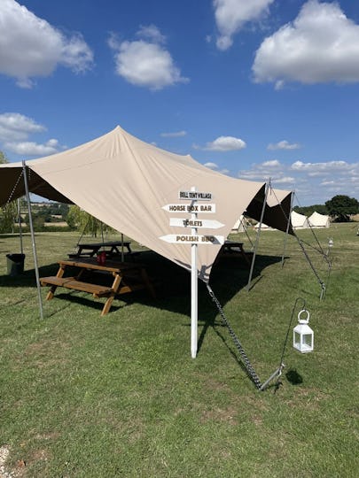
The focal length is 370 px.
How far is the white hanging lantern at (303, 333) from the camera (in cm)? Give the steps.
Opposite edges: (303, 308), (303, 353)
Actual size ~ 40.0 cm
Size in the image = 353 - 308 = 45 px
Distance from the camera = focal length * actual size / size in the image = 370 * 40.0 / 45 = 328.9 cm
